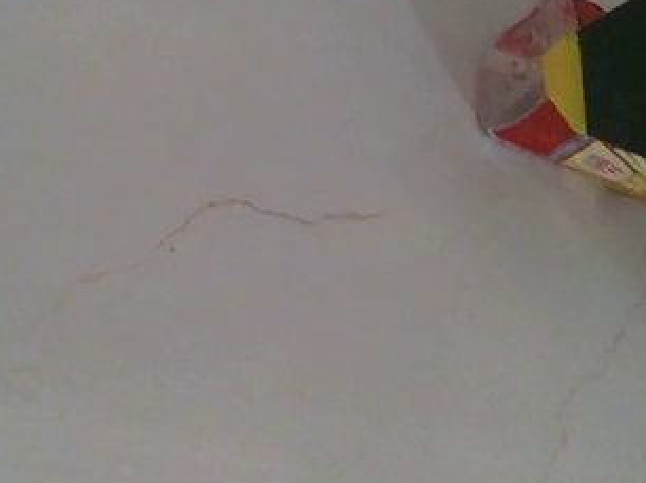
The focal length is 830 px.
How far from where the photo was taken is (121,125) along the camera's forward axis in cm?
26.5

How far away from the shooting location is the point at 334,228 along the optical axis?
294 millimetres

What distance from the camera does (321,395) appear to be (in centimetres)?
26.5

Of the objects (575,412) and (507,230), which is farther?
(507,230)

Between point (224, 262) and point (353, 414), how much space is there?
0.064 metres

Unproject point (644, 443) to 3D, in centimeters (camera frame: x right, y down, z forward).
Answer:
(12.9, 8.1, 33.3)

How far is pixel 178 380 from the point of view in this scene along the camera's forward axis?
0.794 ft

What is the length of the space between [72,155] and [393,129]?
13.1 centimetres

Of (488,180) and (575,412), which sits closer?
(575,412)

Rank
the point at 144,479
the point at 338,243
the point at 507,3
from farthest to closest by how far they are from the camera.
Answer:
the point at 507,3 → the point at 338,243 → the point at 144,479

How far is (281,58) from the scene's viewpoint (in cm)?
31.3

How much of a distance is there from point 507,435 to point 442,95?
14.3 centimetres

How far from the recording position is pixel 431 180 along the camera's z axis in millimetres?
330

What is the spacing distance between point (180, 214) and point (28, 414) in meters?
0.079

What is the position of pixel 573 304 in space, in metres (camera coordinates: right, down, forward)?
(0.103, 0.026, 0.344)

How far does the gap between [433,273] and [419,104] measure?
7.6 centimetres

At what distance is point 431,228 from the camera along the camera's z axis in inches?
12.56

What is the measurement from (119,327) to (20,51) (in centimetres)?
9.4

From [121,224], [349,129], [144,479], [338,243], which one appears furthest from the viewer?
[349,129]

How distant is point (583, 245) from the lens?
362 mm

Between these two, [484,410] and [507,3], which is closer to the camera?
[484,410]

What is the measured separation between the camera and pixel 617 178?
35.6 centimetres

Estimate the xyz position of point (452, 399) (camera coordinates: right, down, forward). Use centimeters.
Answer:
(4.5, 5.5, 29.2)
